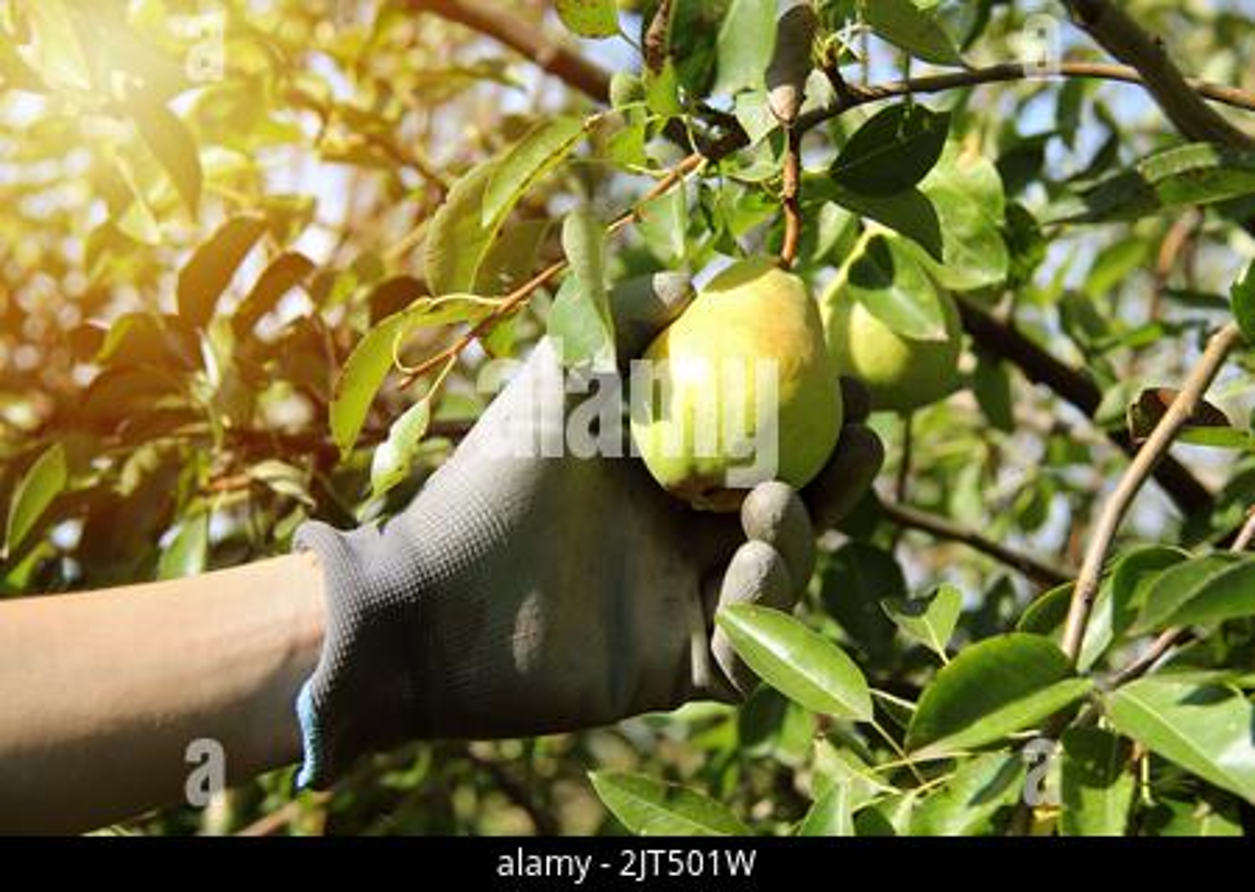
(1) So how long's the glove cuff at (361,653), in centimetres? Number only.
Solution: 8.2
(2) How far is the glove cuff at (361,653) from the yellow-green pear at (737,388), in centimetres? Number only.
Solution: 14.9
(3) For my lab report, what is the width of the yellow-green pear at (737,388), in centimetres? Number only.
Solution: 6.4
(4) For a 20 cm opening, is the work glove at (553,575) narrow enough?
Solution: yes
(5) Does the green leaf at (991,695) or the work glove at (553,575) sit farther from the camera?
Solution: work glove
